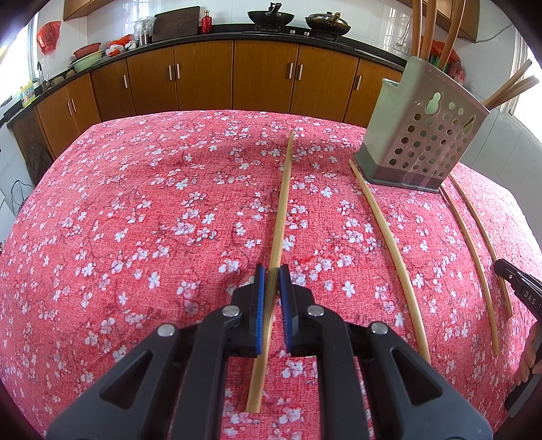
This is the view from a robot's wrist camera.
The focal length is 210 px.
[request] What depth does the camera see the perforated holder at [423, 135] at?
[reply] approx. 0.146 m
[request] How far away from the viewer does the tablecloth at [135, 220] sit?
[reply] approx. 0.138 m
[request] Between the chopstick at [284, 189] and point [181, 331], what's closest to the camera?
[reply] point [181, 331]
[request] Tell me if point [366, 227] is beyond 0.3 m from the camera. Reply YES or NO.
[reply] NO
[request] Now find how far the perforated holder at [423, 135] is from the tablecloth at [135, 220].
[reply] approx. 0.264 m
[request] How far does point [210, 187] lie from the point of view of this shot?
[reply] approx. 0.167 m
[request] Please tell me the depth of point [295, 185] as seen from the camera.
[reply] approx. 0.179 m
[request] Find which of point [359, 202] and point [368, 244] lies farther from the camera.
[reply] point [359, 202]
